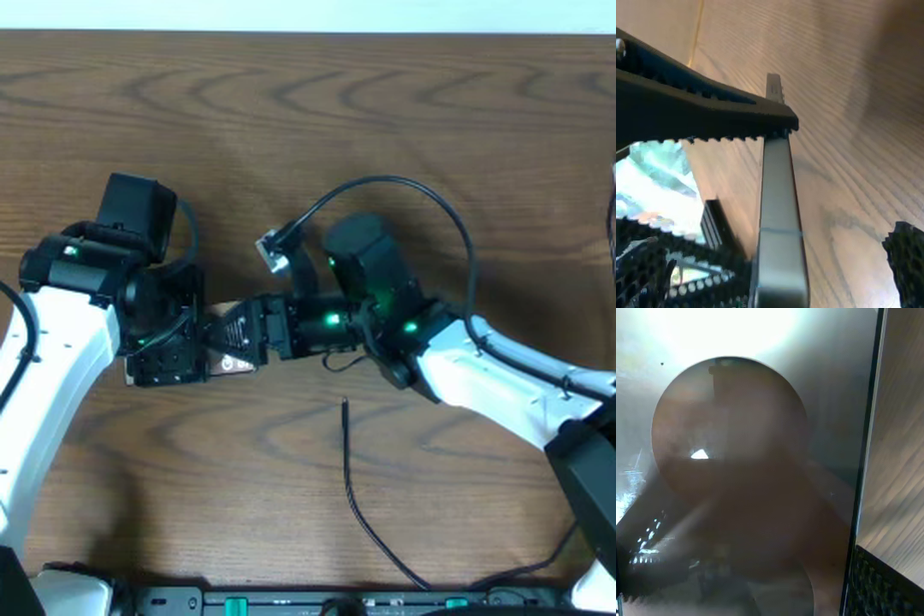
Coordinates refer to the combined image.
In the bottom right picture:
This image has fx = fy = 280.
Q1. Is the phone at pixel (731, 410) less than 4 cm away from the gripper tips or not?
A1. No.

